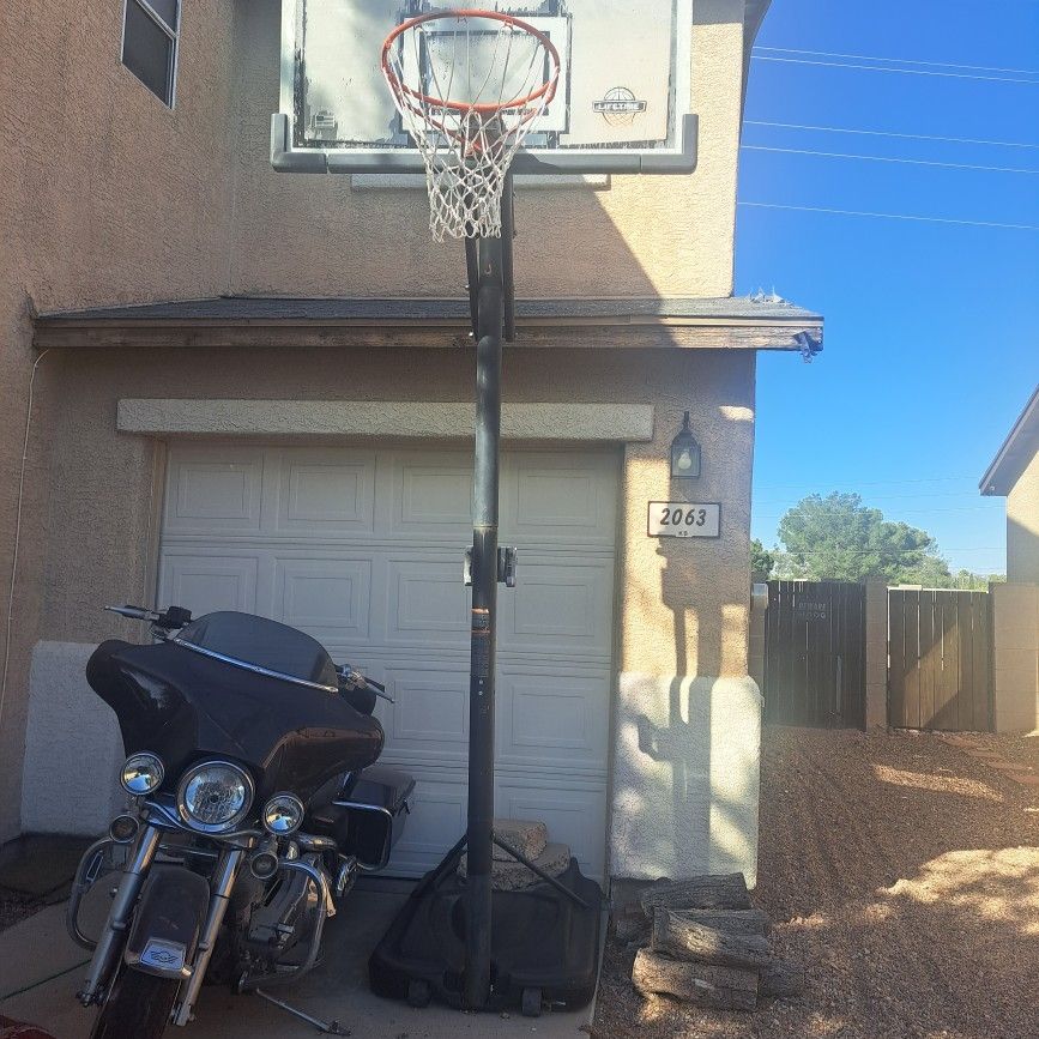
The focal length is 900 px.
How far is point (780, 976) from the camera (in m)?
3.781
